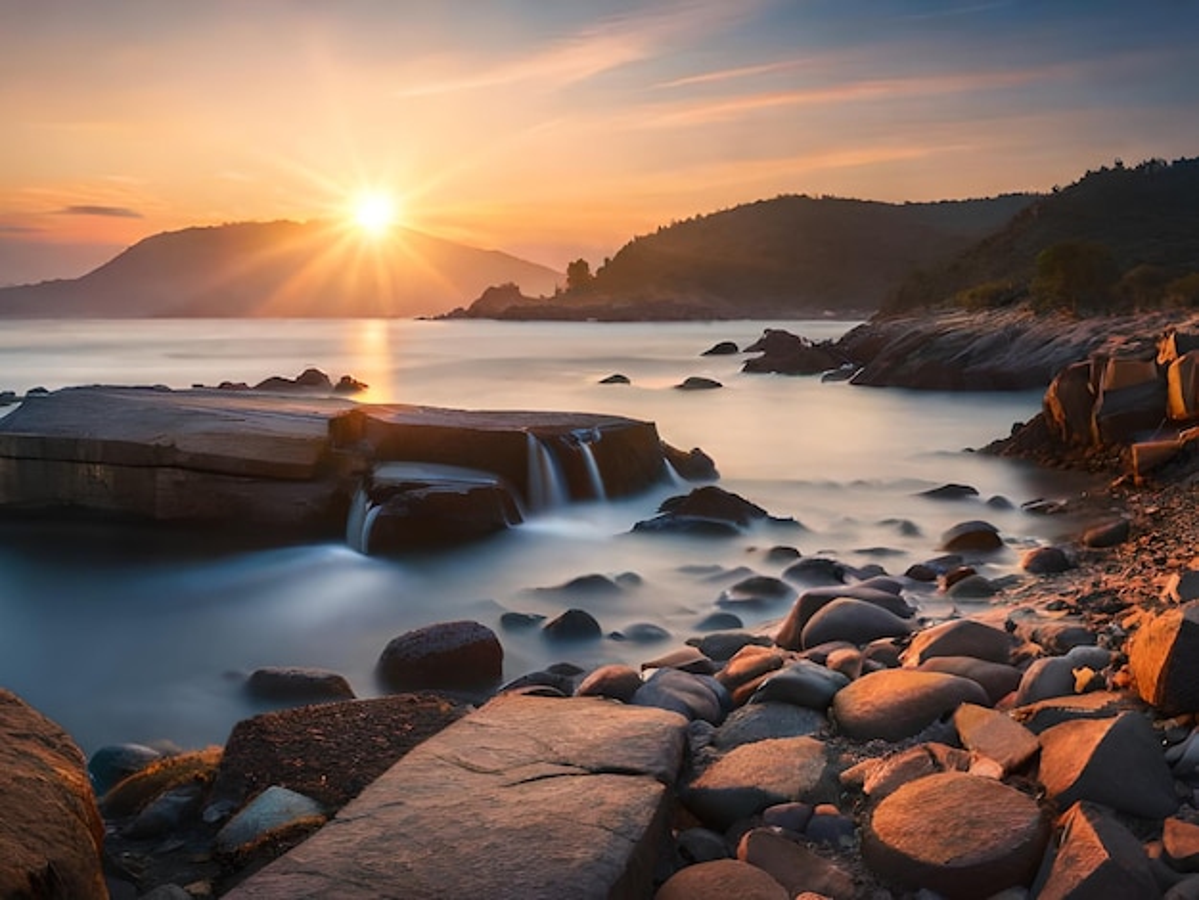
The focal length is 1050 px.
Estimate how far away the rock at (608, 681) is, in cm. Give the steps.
Endpoints: (582, 680), (639, 687)
Actual size ≈ 29.2 cm
Apparent size = √((639 − 582)² + (687 − 680)²) = 57 px
Distance from the camera = focal length × actual size / apparent size = 1050 × 29.2 / 57 = 537.9 cm
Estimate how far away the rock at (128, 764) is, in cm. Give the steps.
Endpoints: (95, 793), (159, 751)
Actual size ≈ 40.0 cm
Apparent size = √((159 − 95)² + (793 − 751)²) = 77 px
Distance from the camera = focal length × actual size / apparent size = 1050 × 40.0 / 77 = 545.5 cm
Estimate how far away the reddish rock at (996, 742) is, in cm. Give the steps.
Endpoints: (954, 712), (1033, 756)
Actual size ≈ 33.2 cm
Apparent size = √((1033 − 954)² + (756 − 712)²) = 90 px
Distance from the camera = focal length × actual size / apparent size = 1050 × 33.2 / 90 = 387.3 cm
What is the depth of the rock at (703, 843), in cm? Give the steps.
Endpoints: (675, 846), (729, 846)
Actual size ≈ 18.2 cm
Apparent size = 729 − 675 = 54 px
Distance from the camera = focal length × actual size / apparent size = 1050 × 18.2 / 54 = 353.9 cm
